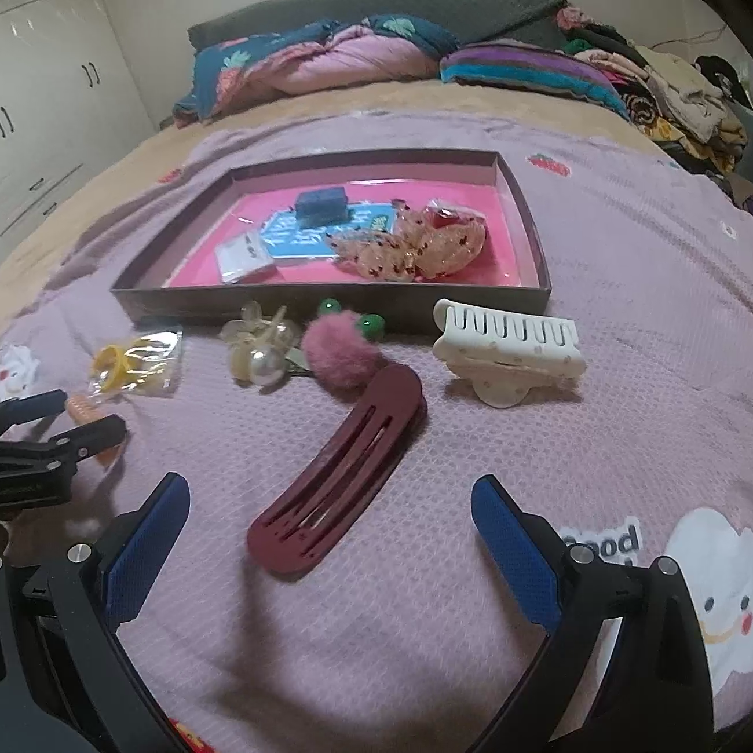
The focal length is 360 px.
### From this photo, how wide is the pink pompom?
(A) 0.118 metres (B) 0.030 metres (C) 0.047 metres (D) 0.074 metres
(B) 0.030 metres

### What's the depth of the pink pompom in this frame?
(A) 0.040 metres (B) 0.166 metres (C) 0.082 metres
(B) 0.166 metres

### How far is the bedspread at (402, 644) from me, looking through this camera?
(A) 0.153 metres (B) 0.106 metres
(B) 0.106 metres

